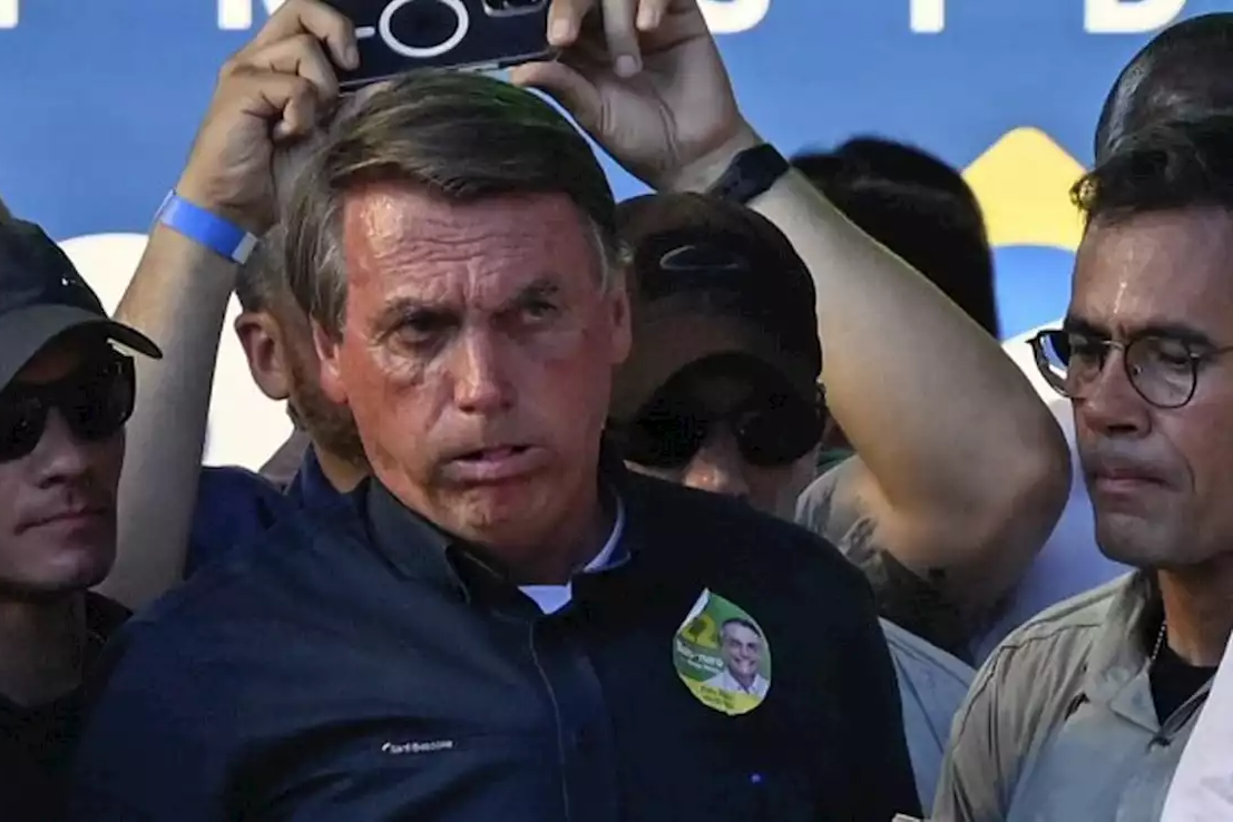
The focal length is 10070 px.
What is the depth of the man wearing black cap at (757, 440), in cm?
557.0
